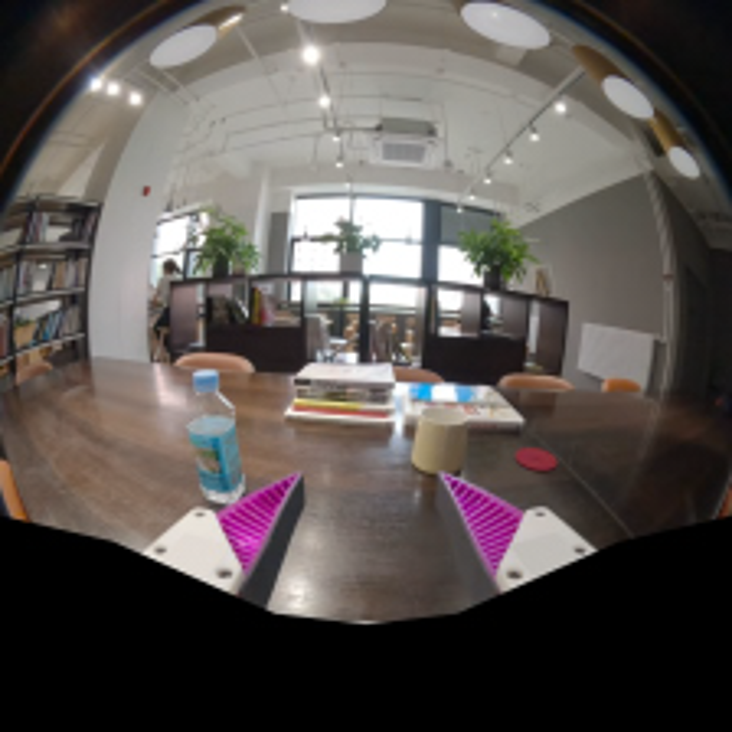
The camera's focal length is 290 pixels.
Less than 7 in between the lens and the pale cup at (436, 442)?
no
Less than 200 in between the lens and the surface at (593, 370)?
yes
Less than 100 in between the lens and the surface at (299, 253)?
no
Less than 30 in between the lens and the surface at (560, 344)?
no
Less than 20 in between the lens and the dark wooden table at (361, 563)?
yes
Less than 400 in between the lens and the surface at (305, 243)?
yes
